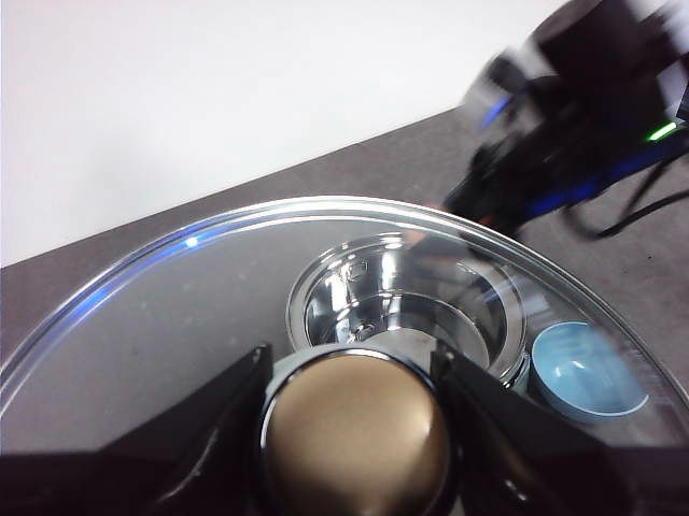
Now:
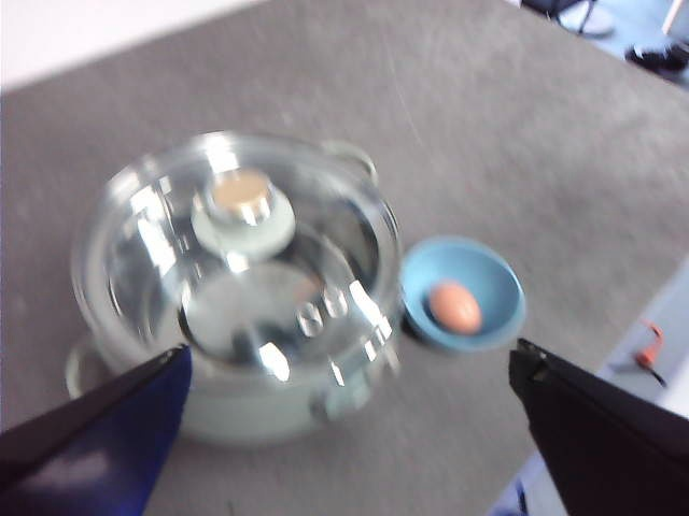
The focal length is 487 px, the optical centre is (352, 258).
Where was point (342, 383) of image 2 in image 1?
hidden
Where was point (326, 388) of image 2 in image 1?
hidden
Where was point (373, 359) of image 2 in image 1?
hidden
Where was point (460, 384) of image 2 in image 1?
hidden
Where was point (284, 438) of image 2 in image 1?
hidden
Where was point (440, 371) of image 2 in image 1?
hidden
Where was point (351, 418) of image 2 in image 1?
hidden
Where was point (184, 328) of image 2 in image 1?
hidden
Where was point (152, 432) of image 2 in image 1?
on the gripper
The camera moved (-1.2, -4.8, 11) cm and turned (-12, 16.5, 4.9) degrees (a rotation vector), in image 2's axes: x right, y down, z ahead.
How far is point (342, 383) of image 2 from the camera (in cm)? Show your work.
Match in image 1: hidden, so can't triangulate
Estimated depth ≈ 34.5 cm
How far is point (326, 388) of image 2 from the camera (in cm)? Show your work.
Match in image 1: hidden, so can't triangulate
Estimated depth ≈ 33.8 cm
